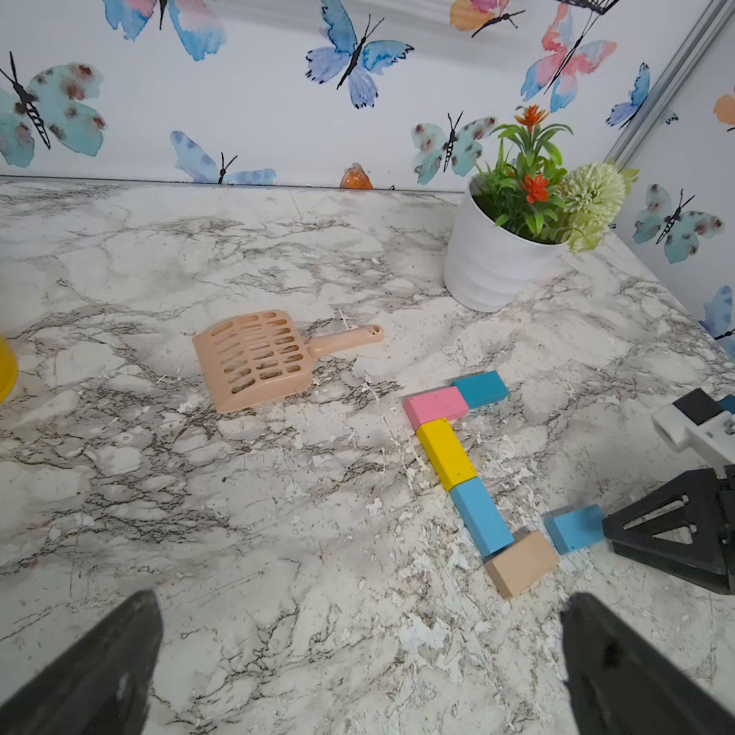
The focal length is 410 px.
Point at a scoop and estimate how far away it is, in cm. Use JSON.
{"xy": [256, 358], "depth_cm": 37.4}
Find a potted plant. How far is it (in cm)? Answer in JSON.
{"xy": [538, 210], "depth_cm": 42.4}
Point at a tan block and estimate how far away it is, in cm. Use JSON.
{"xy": [530, 557], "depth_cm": 34.1}
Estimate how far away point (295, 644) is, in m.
0.280
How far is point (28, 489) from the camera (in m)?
0.293
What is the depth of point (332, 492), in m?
0.345
